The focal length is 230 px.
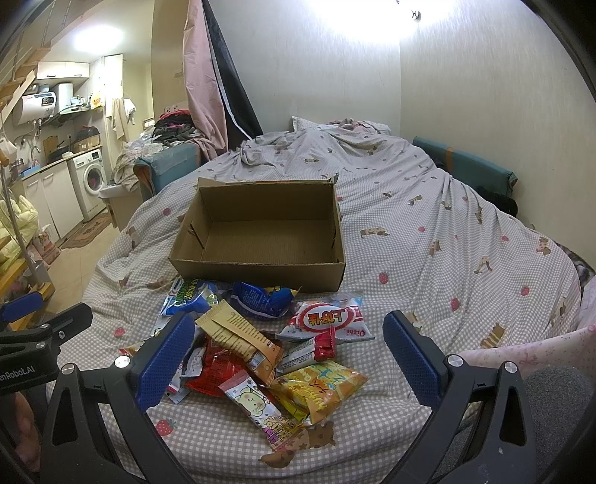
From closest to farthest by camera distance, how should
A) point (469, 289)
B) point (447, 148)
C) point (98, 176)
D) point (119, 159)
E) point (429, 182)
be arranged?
point (469, 289), point (429, 182), point (119, 159), point (447, 148), point (98, 176)

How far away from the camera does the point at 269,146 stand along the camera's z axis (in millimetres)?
1310

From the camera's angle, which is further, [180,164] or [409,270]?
[180,164]

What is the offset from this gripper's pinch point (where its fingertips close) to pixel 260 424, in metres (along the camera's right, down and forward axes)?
(-0.029, 0.136, 0.045)

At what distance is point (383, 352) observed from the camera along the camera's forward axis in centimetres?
26.6

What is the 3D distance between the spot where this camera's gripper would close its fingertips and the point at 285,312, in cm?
20.5

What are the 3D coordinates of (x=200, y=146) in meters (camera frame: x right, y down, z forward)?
(-0.424, -0.491, 0.981)

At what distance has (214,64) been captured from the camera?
1081 millimetres

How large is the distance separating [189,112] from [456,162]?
153.8cm

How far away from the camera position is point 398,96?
147.6 centimetres

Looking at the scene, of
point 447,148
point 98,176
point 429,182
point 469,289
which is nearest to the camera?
point 469,289

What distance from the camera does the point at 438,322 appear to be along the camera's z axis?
29.4 cm

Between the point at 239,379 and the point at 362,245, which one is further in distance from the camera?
the point at 362,245

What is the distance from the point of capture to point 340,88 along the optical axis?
1.462 metres

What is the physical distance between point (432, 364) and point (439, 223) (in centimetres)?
55.6

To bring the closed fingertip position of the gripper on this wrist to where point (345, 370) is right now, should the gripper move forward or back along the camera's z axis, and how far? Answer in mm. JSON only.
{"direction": "forward", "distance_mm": 82}

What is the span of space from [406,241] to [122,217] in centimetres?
115.1

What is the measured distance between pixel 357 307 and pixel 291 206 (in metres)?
0.275

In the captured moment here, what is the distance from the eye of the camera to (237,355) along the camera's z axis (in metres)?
0.242

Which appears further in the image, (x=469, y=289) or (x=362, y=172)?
(x=362, y=172)

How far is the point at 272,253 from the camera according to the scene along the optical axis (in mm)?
455

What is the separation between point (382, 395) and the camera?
0.217m

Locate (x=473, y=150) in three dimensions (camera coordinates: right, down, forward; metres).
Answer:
(1.052, -0.550, 0.898)

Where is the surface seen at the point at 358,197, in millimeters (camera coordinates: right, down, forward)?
(228, -163, 710)

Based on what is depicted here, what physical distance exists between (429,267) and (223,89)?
152.6 centimetres

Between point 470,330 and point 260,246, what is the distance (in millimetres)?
422

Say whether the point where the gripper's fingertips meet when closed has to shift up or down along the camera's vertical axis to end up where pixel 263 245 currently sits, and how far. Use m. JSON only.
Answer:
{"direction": "up", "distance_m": 0.040}
